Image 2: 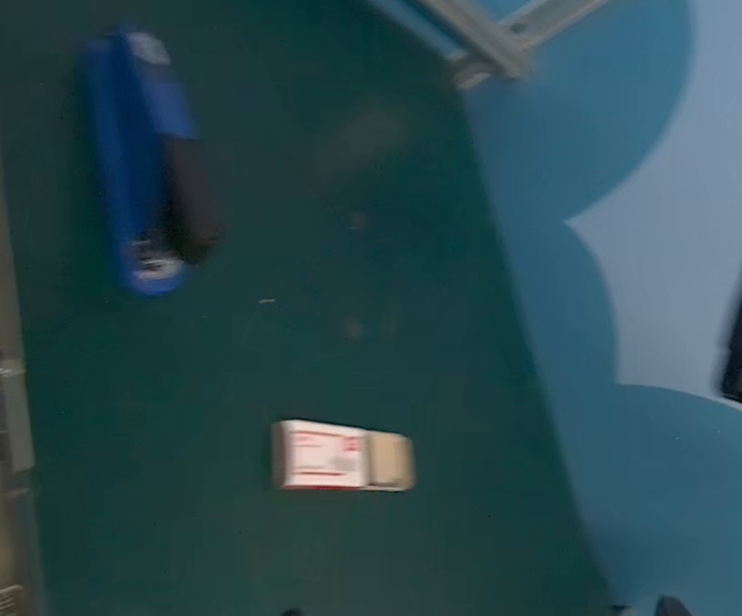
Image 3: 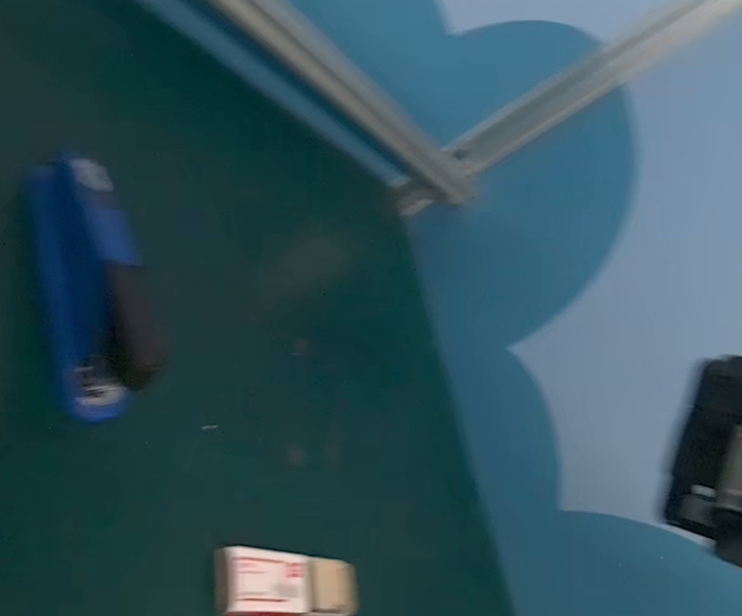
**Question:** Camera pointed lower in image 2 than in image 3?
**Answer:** yes

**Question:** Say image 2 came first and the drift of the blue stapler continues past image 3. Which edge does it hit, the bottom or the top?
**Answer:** the bottom

